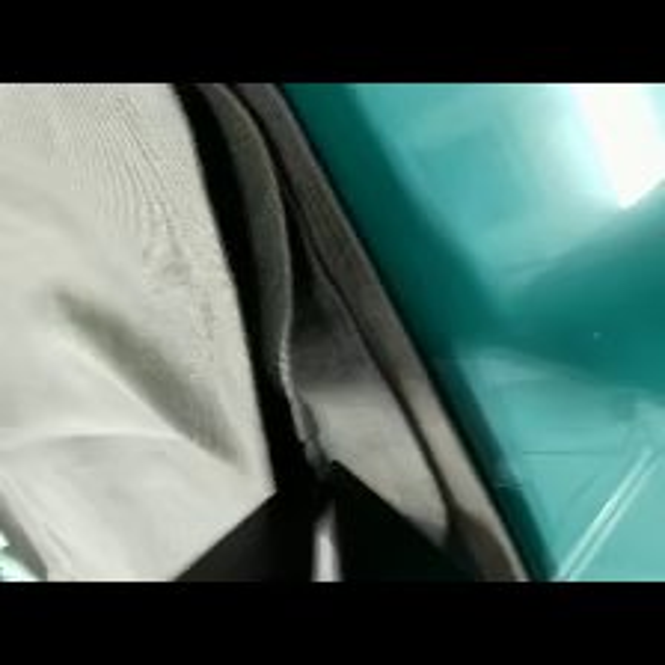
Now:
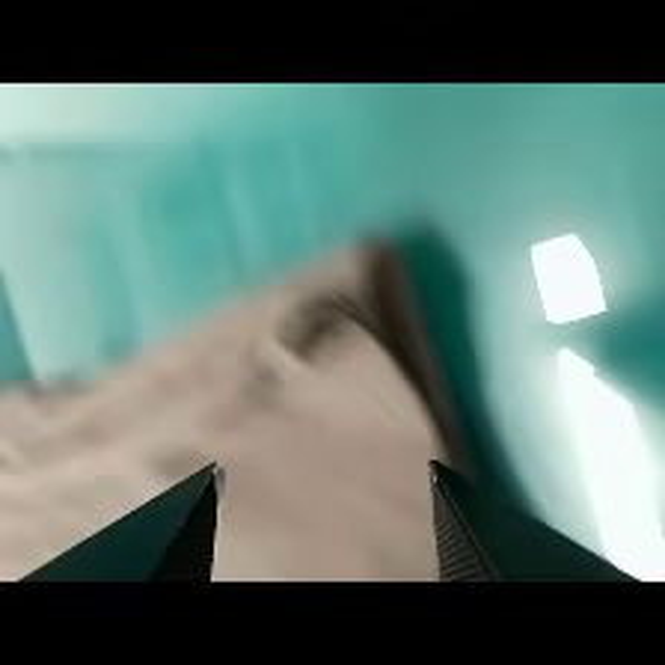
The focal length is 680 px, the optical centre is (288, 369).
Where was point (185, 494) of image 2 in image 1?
on the gripper
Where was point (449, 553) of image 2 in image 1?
on the gripper
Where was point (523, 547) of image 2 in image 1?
on the gripper
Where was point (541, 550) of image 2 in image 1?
on the gripper
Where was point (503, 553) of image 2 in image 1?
on the gripper
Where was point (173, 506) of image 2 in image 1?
on the gripper
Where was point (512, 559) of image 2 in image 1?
on the gripper
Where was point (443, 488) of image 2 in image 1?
on the gripper
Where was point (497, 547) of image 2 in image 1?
on the gripper
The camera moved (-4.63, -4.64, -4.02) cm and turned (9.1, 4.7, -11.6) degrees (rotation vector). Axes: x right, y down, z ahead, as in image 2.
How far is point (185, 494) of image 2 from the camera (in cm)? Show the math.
Same point in image 1: it moves with the camera, so can't triangulate
Depth: about 17.2 cm
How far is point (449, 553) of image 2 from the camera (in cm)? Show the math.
Same point in image 1: it moves with the camera, so can't triangulate
Depth: about 17.7 cm
